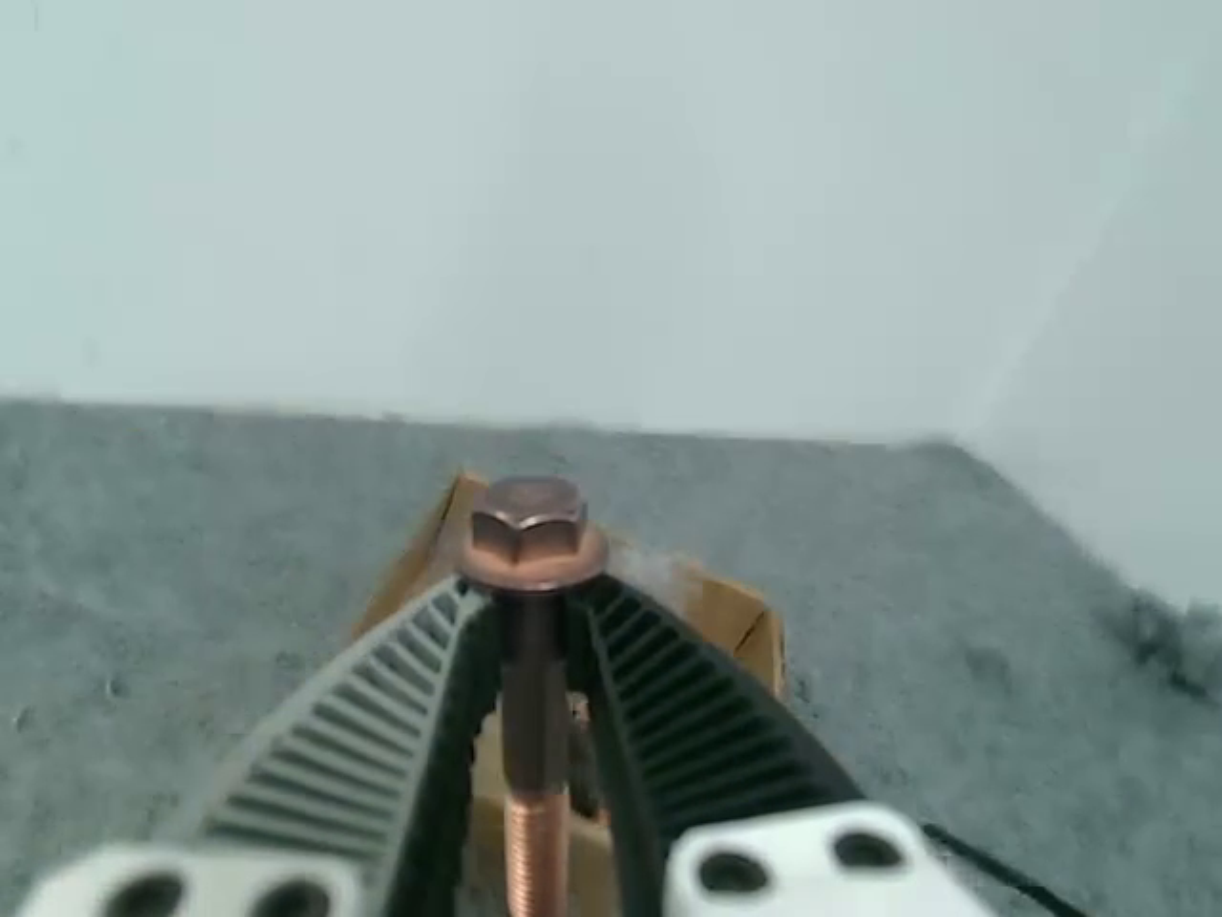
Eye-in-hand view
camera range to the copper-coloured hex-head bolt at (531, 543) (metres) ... 0.116
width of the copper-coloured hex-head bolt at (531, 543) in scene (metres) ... 0.019
